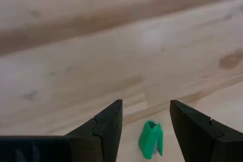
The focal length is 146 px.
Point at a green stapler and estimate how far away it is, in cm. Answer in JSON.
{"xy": [150, 139], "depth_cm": 15.7}
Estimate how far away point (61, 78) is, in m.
0.13
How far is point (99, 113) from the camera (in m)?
0.08
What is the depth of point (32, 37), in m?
0.12
